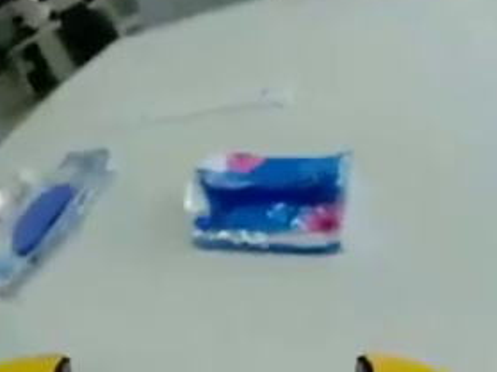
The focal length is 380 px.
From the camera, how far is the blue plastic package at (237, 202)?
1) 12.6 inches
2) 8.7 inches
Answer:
1
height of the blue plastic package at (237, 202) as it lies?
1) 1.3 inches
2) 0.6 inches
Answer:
1
